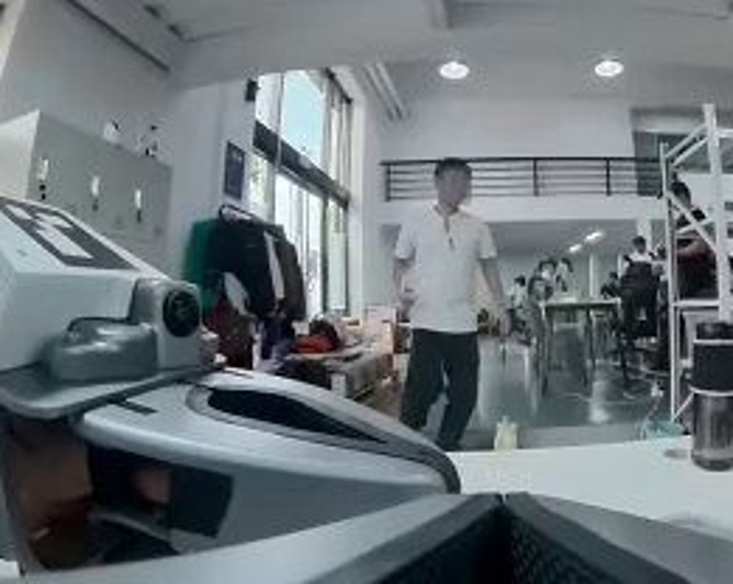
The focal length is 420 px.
Question: How far away from the viewer does the spot at column 172, row 43 sit?
Answer: 9.4 feet.

Question: I want to know how far the spot at column 717, row 178 is from the spot at column 725, row 481.
Answer: 5.5 feet.

Question: Do you think the spot at column 717, row 178 or the spot at column 167, row 4 is closer to the camera?
Answer: The spot at column 717, row 178.

Question: What's the depth to the spot at column 686, row 23?
Answer: 6.2 feet.

